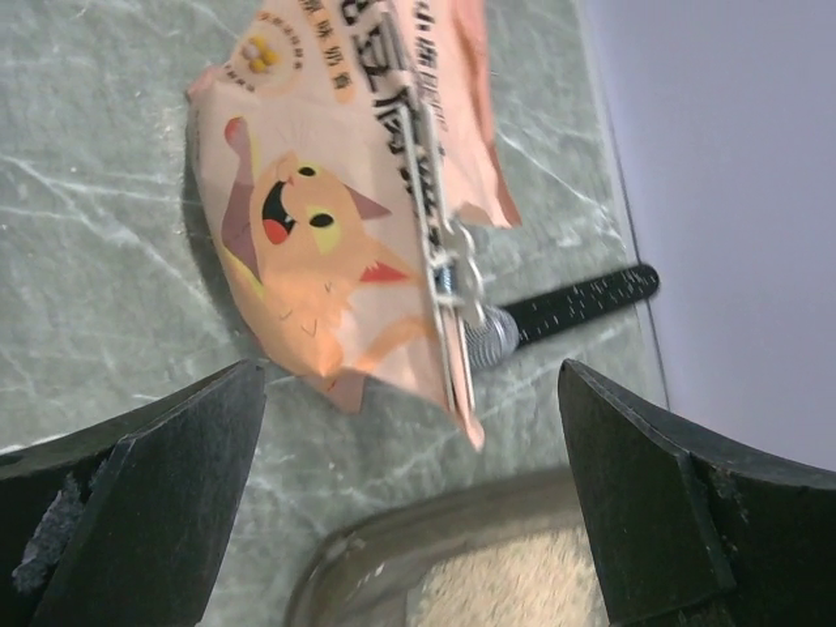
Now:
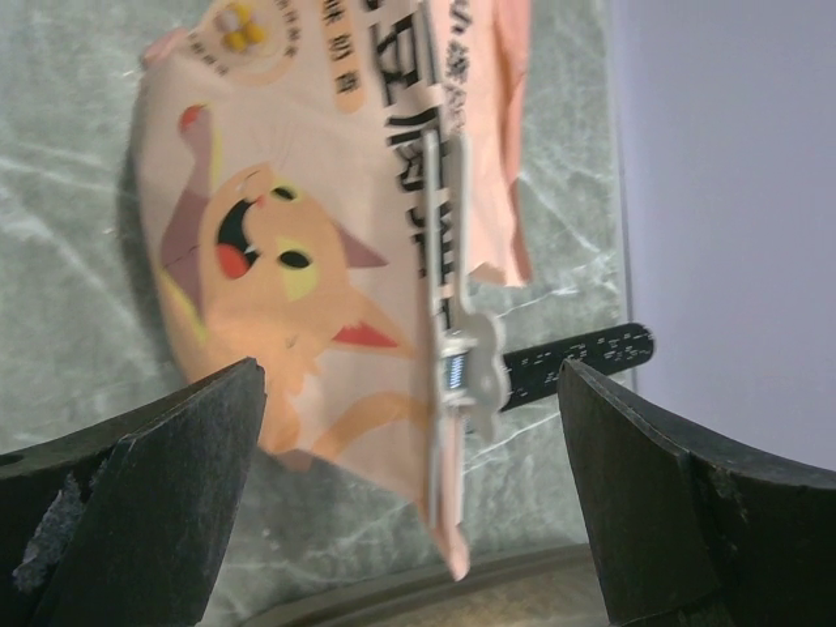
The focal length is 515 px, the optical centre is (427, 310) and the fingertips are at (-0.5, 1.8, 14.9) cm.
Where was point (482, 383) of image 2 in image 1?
[466, 283]
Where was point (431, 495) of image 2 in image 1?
[448, 389]
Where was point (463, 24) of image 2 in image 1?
[427, 23]
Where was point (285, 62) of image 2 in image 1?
[295, 74]
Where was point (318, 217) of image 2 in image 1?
[334, 185]
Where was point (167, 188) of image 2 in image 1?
[222, 183]
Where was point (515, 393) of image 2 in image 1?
[532, 333]
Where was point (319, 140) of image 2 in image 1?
[327, 127]
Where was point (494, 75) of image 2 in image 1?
[461, 59]
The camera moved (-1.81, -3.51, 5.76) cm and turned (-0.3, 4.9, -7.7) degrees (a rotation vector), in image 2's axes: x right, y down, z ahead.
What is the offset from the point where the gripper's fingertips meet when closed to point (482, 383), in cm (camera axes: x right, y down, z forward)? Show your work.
Match in image 1: (466, 283)
Lens distortion: small
Without the rotation = (466, 283) rotated by (0.3, -4.9, 7.7) degrees = (425, 283)
Shift in y = 283 - 383 = -100 px
Pixels from centre = 283 - 310 = -27 px
Depth = (focal length * move down - pixels from centre * move ahead) / shift = (515 * (-3.51) - (-27) * 5.76) / (-100) = (-1807.65 - (-155.52)) / (-100) = -1652.13 / (-100) = 16.5 cm
Right of the camera = (x - centre x) * depth / focal length = (482 - 427) * 16.5 / 515 = 1.8 cm
Down from the camera = (y - centre y) * depth / focal length = (383 - 310) * 16.5 / 515 = 2.3 cm
From the fingertips = (right, down, depth) - fingertips = (1.8, 2.3, 16.5) - (-0.5, 1.8, 14.9) = (2.3, 0.5, 1.6) cm
Between the fingers? maybe
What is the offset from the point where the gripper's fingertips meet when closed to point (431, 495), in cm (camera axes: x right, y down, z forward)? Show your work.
Match in image 1: (448, 389)
Lens distortion: small
Without the rotation = (448, 389) rotated by (0.3, -4.9, 7.7) degrees = (393, 385)
Shift in y = 385 - 495 = -110 px
Pixels from centre = 385 - 310 = 75 px
Depth = (focal length * move down - pixels from centre * move ahead) / shift = (515 * (-3.51) - 75 * 5.76) / (-110) = (-1807.65 - 432) / (-110) = -2239.65 / (-110) = 20.4 cm
Right of the camera = (x - centre x) * depth / focal length = (431 - 427) * 20.4 / 515 = 0.2 cm
Down from the camera = (y - centre y) * depth / focal length = (495 - 310) * 20.4 / 515 = 7.3 cm
From the fingertips = (right, down, depth) - fingertips = (0.2, 7.3, 20.4) - (-0.5, 1.8, 14.9) = (0.7, 5.5, 5.5) cm
Between the fingers? no
